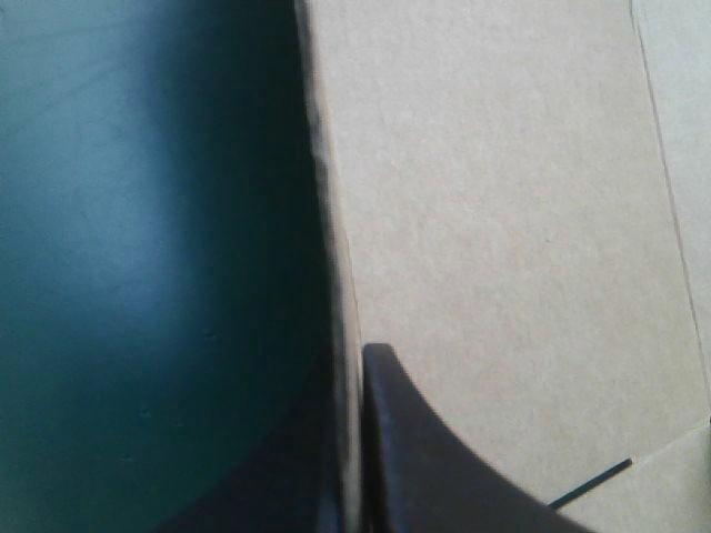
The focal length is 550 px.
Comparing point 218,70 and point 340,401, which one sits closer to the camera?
point 340,401

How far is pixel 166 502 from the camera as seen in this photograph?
6.53 inches

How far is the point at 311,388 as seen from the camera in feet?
0.316

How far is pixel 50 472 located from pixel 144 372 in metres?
0.036

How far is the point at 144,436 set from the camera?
166 millimetres

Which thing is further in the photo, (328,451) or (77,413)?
(77,413)

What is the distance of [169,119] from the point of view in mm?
182

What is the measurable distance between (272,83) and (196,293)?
79 millimetres

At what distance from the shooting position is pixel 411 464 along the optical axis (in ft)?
0.238

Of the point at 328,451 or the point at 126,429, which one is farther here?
the point at 126,429

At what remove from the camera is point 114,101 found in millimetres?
177

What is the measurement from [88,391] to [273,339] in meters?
0.056

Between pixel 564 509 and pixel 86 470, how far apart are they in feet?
0.503

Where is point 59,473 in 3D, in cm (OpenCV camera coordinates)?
(-8.3, 6.7, 15.8)

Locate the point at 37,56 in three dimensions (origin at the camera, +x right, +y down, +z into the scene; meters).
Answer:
(-0.096, -0.056, 0.171)

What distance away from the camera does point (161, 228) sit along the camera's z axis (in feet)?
0.578

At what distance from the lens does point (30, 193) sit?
164 millimetres
